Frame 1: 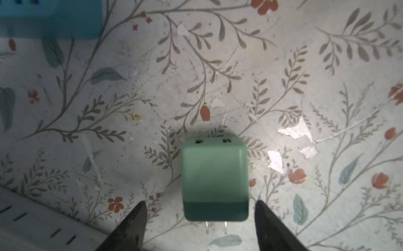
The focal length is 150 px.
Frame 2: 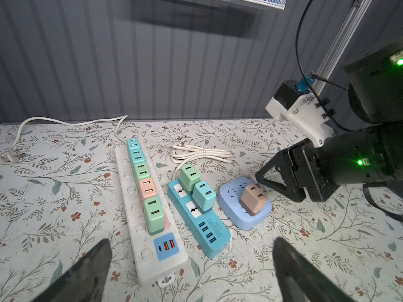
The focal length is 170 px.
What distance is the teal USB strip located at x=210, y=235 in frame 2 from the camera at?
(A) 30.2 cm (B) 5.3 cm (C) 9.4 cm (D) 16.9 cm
A
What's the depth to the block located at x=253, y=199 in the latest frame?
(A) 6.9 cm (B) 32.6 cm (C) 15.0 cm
B
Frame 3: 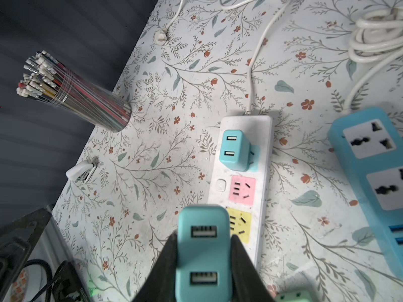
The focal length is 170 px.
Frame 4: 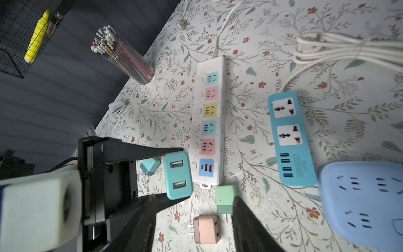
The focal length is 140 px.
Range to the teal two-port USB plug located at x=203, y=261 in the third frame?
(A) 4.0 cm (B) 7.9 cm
B
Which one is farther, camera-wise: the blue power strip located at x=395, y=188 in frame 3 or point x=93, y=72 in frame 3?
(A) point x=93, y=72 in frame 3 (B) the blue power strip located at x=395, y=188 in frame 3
A
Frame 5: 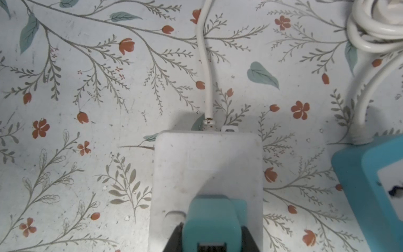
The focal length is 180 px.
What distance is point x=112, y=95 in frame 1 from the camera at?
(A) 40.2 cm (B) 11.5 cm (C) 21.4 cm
B
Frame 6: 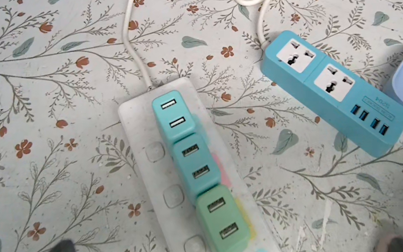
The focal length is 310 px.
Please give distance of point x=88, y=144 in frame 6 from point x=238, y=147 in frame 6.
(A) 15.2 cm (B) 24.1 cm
A
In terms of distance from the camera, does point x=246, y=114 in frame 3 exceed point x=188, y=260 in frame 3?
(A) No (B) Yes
B
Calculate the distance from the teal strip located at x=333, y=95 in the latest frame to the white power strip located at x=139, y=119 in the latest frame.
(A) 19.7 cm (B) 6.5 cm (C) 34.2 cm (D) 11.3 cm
A
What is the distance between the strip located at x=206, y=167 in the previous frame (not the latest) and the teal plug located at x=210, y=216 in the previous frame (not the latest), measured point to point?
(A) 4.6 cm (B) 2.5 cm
A
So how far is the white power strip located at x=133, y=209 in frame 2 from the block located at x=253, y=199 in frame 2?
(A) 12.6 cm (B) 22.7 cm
B
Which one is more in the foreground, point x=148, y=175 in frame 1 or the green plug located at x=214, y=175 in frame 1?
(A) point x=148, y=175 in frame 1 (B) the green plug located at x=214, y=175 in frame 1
B
